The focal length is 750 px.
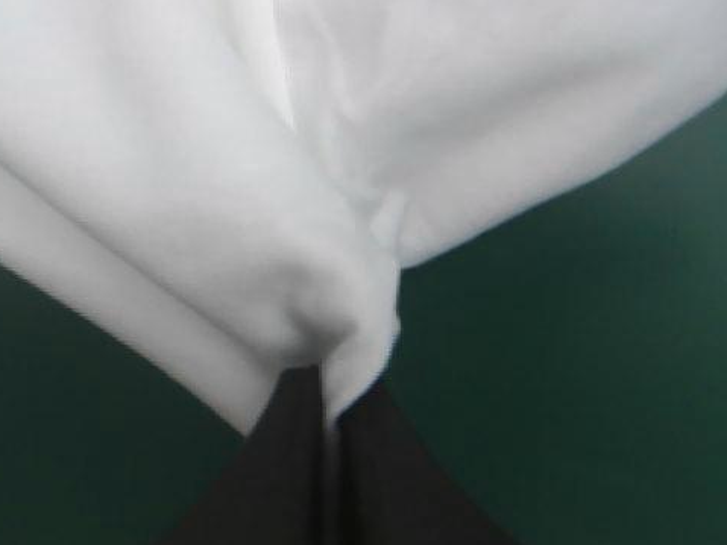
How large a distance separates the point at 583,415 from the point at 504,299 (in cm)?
2.9

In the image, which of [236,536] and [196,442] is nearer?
[236,536]

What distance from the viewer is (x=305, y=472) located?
0.089 metres

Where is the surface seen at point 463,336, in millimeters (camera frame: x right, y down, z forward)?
(20, 13, 156)

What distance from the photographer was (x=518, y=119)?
4.97 inches

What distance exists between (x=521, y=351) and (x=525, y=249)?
2.1 cm

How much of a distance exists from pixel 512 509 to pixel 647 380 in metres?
0.040

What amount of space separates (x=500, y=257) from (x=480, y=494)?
53 mm

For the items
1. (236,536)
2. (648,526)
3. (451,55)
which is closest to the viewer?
(236,536)

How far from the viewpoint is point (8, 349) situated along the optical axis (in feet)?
0.554

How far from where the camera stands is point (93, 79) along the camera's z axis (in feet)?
0.415

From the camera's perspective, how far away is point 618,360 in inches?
6.05

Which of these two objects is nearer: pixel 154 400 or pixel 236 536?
pixel 236 536

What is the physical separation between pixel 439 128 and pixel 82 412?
0.346 feet

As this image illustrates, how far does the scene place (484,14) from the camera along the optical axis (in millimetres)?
121

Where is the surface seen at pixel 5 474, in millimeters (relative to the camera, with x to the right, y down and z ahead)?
(-86, 48, 179)

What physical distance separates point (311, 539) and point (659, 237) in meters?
0.092

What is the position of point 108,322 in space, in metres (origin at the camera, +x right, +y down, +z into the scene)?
(-0.050, 0.010, 0.146)

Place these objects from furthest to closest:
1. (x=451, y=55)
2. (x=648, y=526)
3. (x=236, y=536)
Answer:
(x=648, y=526), (x=451, y=55), (x=236, y=536)

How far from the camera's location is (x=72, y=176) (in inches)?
5.02

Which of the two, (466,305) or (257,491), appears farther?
(466,305)

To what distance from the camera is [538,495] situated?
16.4 cm

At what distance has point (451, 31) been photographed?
0.401 feet
